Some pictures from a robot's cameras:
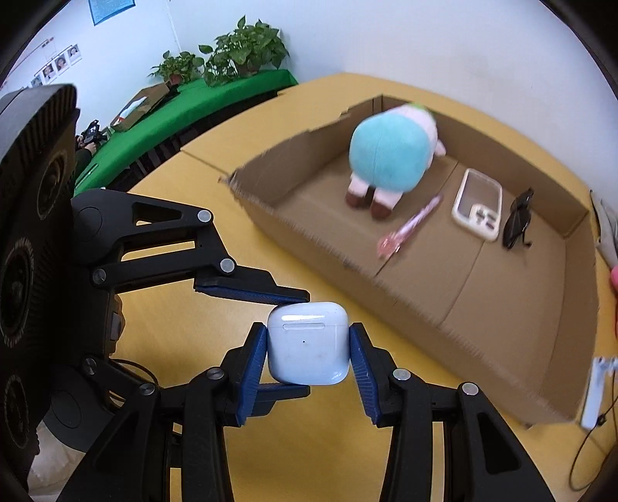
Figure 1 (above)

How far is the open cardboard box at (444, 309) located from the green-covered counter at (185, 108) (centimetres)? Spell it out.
One hundred nine centimetres

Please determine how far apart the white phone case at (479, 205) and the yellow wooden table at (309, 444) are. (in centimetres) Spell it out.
Thirty-five centimetres

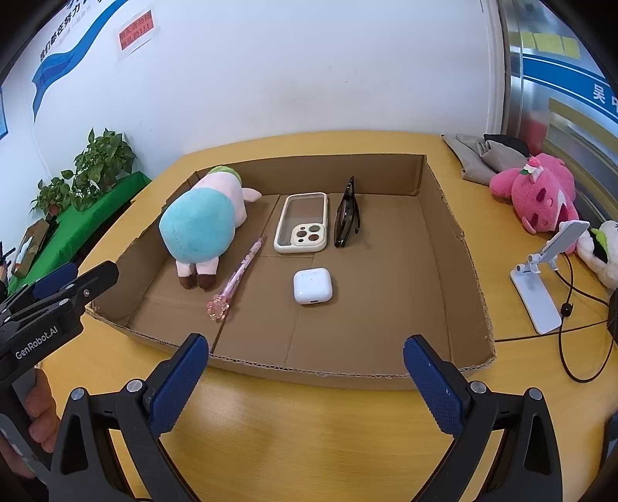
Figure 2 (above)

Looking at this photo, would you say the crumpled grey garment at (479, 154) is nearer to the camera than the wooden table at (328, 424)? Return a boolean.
False

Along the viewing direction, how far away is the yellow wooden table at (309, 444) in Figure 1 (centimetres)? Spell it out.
Sixteen centimetres

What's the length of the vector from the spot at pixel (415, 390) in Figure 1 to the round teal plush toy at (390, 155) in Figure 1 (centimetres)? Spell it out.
Twenty-four centimetres

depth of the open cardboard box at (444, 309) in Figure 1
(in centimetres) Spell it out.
Twenty-one centimetres

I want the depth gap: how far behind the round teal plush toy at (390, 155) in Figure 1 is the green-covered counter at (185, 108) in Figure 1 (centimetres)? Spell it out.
Fifty centimetres

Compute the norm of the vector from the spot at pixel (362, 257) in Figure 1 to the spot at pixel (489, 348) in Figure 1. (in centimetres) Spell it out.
Seventeen centimetres

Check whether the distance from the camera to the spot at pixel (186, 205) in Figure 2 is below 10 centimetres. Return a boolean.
False

